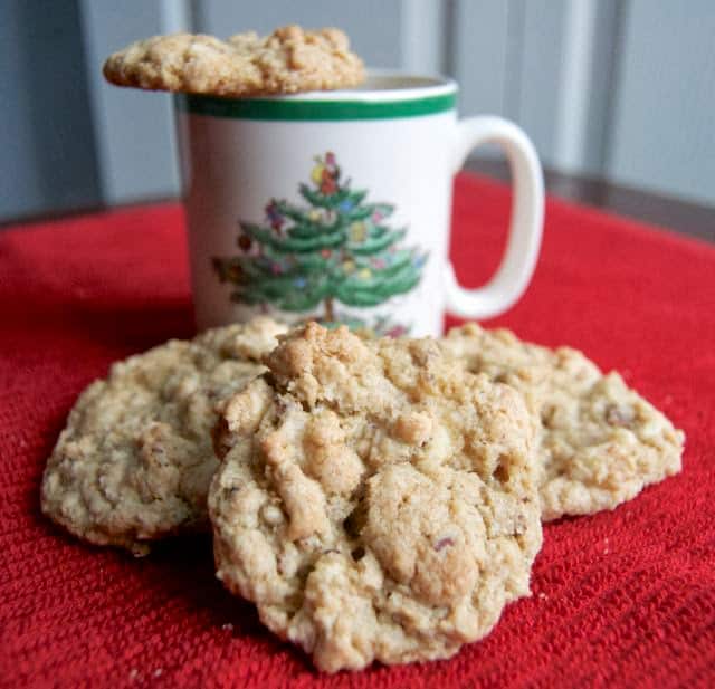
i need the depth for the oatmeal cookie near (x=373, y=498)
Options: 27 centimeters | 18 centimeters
27 centimeters
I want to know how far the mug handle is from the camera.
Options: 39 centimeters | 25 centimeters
39 centimeters
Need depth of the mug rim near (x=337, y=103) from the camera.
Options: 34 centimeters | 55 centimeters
34 centimeters
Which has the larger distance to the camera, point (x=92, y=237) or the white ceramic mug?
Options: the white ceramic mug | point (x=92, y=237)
point (x=92, y=237)
